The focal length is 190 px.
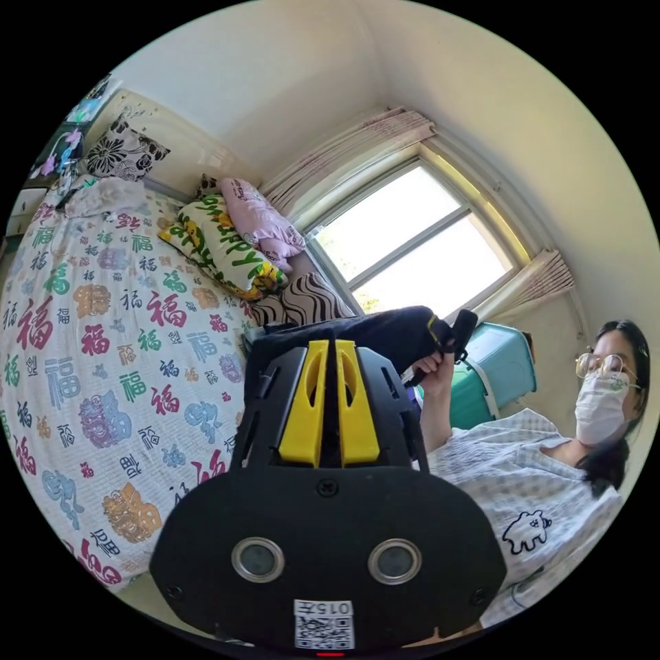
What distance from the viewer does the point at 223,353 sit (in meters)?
0.841

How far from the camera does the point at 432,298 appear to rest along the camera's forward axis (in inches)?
56.07

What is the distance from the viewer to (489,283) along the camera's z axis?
49.64 inches

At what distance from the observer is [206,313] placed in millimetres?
870

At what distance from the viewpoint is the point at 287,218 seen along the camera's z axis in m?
1.391

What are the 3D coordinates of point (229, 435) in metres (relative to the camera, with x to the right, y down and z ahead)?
(-0.398, 0.381, 0.621)

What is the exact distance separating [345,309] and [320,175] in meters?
1.161

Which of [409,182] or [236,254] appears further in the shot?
[409,182]

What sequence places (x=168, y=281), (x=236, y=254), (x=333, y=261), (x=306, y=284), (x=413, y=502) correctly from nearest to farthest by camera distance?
(x=413, y=502) → (x=168, y=281) → (x=236, y=254) → (x=306, y=284) → (x=333, y=261)

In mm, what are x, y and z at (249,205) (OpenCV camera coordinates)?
(-541, -848, 1008)

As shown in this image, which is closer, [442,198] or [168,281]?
[168,281]

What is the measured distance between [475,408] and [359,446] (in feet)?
2.968

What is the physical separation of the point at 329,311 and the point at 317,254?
2.293 ft

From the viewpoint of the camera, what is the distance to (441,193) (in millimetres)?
1313

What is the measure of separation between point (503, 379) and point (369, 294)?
3.793 feet

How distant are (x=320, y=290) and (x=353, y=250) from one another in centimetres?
60.7

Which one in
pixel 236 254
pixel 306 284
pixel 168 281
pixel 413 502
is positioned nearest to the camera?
pixel 413 502

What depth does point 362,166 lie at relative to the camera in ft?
4.000

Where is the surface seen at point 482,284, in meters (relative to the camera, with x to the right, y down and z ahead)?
(1.250, -0.433, 1.281)

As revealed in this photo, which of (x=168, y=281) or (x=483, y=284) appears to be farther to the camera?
(x=483, y=284)

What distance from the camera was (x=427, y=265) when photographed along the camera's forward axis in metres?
1.409

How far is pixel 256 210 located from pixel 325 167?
0.769 m

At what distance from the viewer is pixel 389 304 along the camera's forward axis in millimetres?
1520
